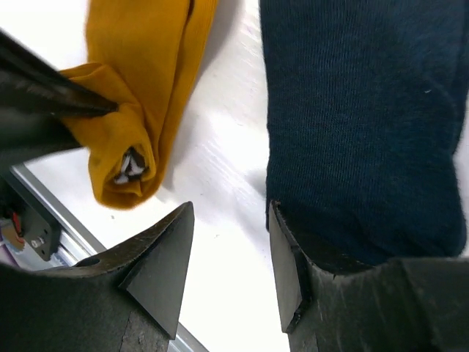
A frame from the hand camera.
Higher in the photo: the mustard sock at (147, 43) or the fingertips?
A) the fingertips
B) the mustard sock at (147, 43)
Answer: B)
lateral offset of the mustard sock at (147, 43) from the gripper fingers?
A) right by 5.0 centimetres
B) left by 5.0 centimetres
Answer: B)
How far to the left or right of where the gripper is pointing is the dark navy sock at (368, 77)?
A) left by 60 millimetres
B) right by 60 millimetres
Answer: B)
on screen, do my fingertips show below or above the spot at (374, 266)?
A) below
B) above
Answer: B)
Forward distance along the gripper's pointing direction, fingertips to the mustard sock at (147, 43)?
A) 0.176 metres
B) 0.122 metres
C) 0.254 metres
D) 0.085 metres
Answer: D)
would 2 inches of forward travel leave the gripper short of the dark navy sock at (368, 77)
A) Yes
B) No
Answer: B)
